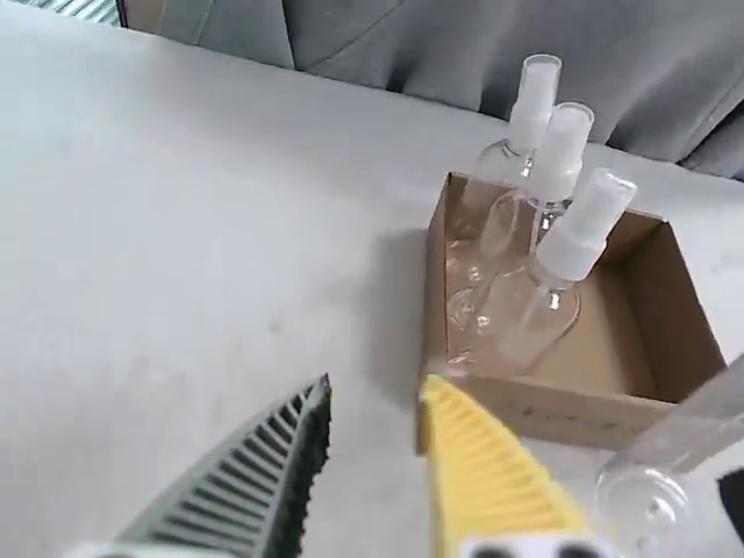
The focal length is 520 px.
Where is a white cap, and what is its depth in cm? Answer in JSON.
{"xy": [574, 243], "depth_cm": 20.7}
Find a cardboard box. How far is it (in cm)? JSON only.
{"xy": [639, 349], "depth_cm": 34.7}
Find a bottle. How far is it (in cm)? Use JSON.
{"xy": [528, 307], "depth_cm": 23.5}
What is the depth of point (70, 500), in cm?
22.7
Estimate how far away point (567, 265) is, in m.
0.213
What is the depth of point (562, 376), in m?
0.320
